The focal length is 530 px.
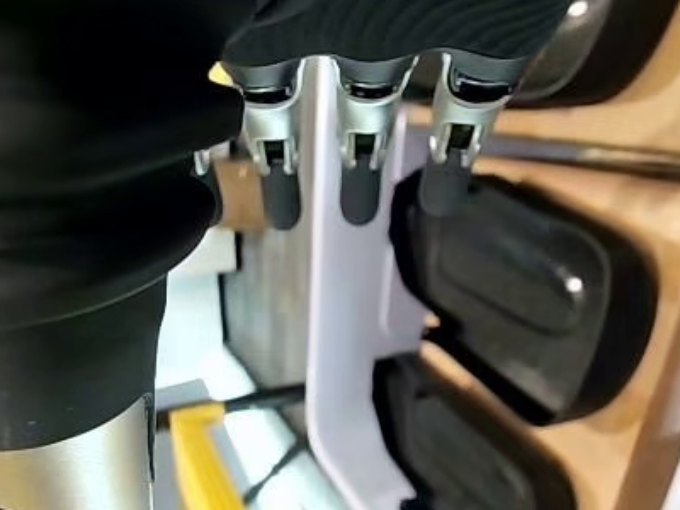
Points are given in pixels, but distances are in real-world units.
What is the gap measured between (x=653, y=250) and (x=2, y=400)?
313 millimetres

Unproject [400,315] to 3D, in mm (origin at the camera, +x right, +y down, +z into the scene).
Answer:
(63, 64, 557)

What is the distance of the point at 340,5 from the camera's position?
82 millimetres

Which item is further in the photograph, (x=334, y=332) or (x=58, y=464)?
(x=334, y=332)

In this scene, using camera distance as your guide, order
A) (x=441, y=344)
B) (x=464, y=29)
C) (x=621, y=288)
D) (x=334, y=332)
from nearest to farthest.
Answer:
(x=464, y=29) < (x=621, y=288) < (x=441, y=344) < (x=334, y=332)

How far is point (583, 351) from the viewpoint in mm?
310

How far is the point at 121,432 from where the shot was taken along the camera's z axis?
0.07 metres

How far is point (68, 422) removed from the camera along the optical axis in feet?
0.22

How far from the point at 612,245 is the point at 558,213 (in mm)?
44

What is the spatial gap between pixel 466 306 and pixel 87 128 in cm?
38.9

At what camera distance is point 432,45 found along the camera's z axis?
92mm

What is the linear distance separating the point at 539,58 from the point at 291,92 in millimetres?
213

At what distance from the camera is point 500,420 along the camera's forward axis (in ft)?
1.32

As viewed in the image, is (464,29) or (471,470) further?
(471,470)

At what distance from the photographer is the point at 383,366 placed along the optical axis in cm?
57.0

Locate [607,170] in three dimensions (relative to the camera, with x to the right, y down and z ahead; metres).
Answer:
(0.156, -0.048, 0.324)

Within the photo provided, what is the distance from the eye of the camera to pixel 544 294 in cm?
34.5

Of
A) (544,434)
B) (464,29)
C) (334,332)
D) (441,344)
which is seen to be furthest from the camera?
(334,332)

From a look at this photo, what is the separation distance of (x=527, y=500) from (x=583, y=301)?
0.15 metres

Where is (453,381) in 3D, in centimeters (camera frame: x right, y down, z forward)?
(9.6, 10.8, 45.1)

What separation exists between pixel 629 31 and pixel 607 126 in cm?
5.2

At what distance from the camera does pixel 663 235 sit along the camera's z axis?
29.0 centimetres

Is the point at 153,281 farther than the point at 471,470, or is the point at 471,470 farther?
the point at 471,470
